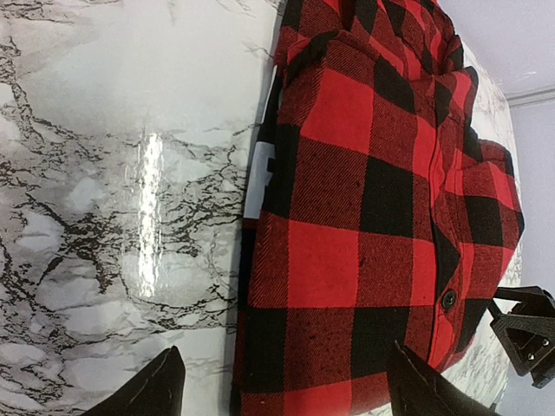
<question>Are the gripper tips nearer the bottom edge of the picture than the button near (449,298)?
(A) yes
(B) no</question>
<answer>(A)</answer>
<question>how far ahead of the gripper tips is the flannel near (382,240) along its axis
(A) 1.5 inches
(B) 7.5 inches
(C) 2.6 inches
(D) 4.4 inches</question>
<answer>(C)</answer>
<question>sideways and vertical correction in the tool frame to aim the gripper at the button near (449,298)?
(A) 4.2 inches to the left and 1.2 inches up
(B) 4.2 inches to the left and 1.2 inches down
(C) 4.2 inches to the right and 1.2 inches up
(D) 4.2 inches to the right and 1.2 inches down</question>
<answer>(D)</answer>
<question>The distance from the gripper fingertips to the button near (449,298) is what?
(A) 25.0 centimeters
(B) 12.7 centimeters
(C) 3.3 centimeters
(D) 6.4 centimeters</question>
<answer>(B)</answer>
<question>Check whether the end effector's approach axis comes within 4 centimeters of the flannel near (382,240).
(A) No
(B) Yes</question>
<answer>(A)</answer>
